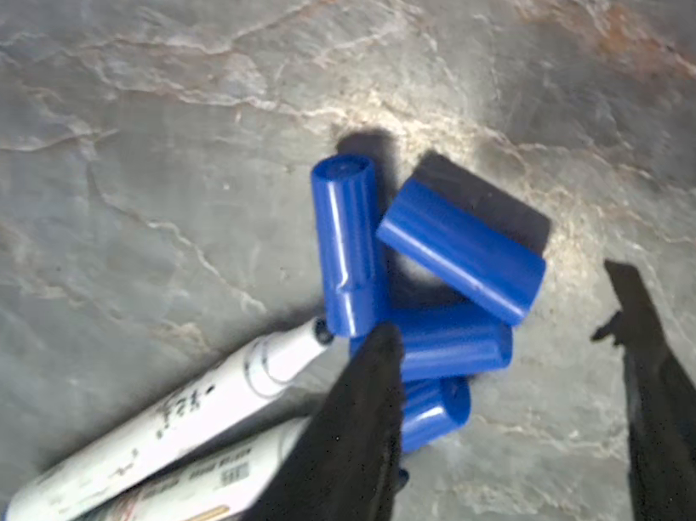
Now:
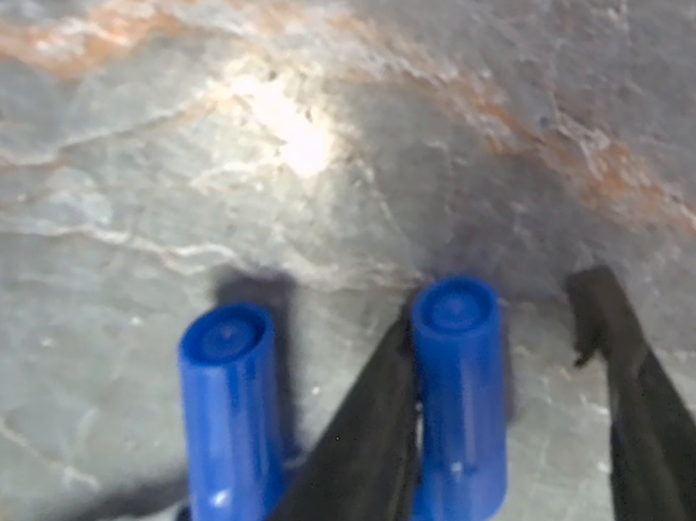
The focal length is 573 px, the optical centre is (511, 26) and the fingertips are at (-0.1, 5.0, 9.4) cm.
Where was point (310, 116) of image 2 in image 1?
[389, 2]
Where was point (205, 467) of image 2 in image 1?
[332, 262]
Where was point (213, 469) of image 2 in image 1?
[338, 264]
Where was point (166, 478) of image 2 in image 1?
[309, 302]
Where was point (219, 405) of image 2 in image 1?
[339, 212]
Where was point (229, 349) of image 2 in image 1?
[344, 173]
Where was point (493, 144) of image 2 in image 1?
[520, 13]
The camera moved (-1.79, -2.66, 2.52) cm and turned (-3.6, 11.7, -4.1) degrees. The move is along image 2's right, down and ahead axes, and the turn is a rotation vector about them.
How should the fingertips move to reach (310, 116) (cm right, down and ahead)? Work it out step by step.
Same point in image 1: (389, 2)
Lens distortion: small
Corrected for the turn = (389, 2) rotated by (3.6, -11.7, 4.1) degrees = (262, -51)
Shift in y = -51 − 116 = -167 px
Pixels from centre = -51 − 26 = -77 px
Depth = (focal length × move down − pixels from centre × move ahead) ÷ shift = (573 × (-2.66) − (-77) × 2.52) ÷ (-167) = (-1524.18 − (-194.04)) ÷ (-167) = -1330.14 ÷ (-167) = 8.0 cm
Right of the camera = (x − centre x) × depth ÷ focal length = (310 − 511) × 8.0 ÷ 573 = -2.8 cm
Down from the camera = (y − centre y) × depth ÷ focal length = (116 − 26) × 8.0 ÷ 573 = 1.3 cm
Offset = (right, down, depth) − fingertips = (-2.8, 1.3, 8.0) − (-0.1, 5.0, 9.4) = (-2.7, -3.7, -1.4) cm
Would closing now pinch that exact spot? no
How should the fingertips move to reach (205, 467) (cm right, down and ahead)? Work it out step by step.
Same point in image 1: (332, 262)
Lens distortion: small
Corrected for the turn = (332, 262) rotated by (3.6, -11.7, 4.1) degrees = (182, 222)
Shift in y = 222 − 467 = -245 px
Pixels from centre = 222 − 26 = 196 px
Depth = (focal length × move down − pixels from centre × move ahead) ÷ shift = (573 × (-2.66) − 196 × 2.52) ÷ (-245) = (-1524.18 − 493.92) ÷ (-245) = -2018.1 ÷ (-245) = 8.2 cm
Right of the camera ≈ -4.4 cm
Down from the camera ≈ 5.9 cm
Offset = (right, down, depth) − fingertips = (-4.4, 5.9, 8.2) − (-0.1, 5.0, 9.4) = (-4.3, 0.9, -1.2) cm
Would closing now pinch that exact spot? maybe
